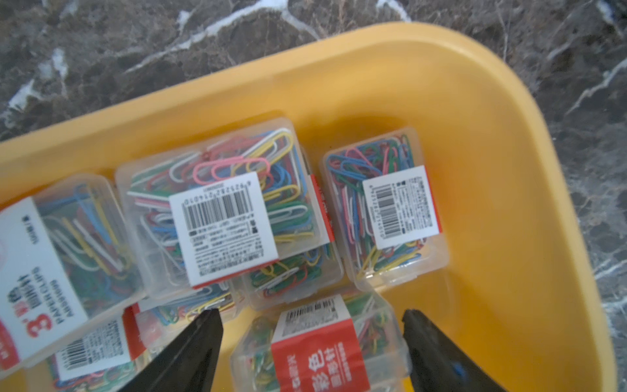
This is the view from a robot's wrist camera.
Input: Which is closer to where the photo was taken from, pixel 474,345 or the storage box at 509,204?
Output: the storage box at 509,204
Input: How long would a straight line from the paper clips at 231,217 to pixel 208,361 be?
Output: 2.1 inches
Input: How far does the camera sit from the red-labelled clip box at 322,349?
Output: 2.7 inches
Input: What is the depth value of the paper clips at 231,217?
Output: 3.1 inches
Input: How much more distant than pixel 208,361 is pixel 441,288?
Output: 1.8 inches
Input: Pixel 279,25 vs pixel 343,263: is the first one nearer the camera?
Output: no
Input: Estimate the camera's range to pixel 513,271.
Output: 3.6 inches
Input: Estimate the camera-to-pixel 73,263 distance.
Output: 3.1 inches
